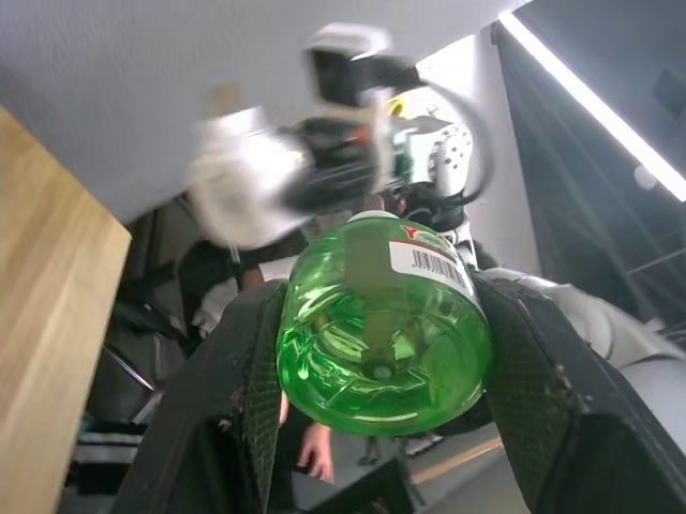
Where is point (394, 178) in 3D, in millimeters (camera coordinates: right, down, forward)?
(41, -58, 319)

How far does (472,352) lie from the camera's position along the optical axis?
0.081 meters

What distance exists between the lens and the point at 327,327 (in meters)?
0.081

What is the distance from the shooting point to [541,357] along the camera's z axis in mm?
65

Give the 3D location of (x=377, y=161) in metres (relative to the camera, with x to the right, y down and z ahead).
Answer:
(0.022, -0.055, 0.248)

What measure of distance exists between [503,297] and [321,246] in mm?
40

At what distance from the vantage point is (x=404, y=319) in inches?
3.16

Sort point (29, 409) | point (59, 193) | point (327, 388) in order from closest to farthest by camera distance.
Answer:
point (327, 388)
point (29, 409)
point (59, 193)

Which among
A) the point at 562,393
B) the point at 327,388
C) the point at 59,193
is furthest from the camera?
the point at 59,193

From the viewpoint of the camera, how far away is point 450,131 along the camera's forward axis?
324 mm

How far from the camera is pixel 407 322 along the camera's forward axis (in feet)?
0.264

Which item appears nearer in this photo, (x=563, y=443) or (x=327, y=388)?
(x=563, y=443)

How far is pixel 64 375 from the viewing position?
0.358 meters

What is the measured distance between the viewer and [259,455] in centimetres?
6.7

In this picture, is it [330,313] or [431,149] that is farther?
[431,149]

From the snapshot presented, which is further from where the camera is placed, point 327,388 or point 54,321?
point 54,321

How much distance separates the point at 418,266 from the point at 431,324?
11 mm

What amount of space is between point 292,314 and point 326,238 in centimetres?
2.4

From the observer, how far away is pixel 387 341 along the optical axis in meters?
0.083

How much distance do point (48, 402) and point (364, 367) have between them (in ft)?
1.156

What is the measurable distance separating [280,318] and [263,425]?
2.3 cm

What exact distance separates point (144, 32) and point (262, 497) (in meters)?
0.651

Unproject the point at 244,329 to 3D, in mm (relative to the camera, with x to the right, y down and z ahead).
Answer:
(-17, 13, 76)
